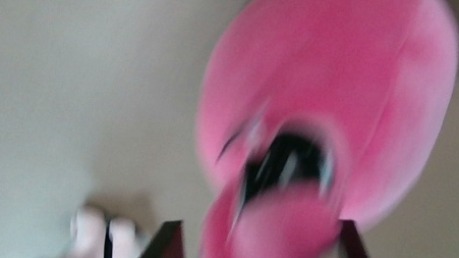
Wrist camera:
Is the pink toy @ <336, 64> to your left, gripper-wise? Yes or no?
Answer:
no
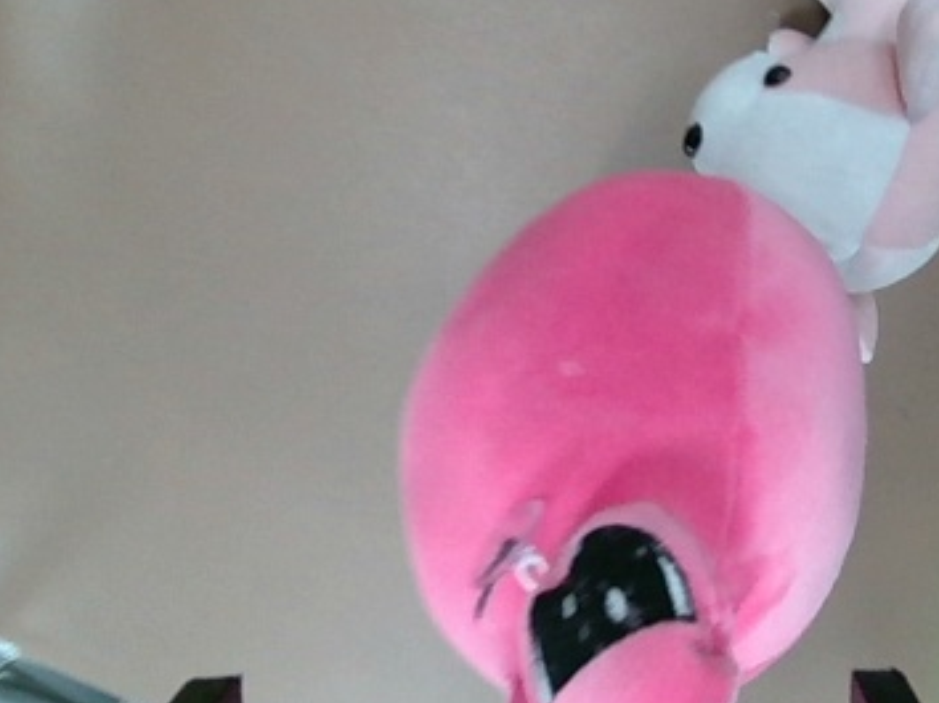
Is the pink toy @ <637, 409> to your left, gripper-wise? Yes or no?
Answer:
no
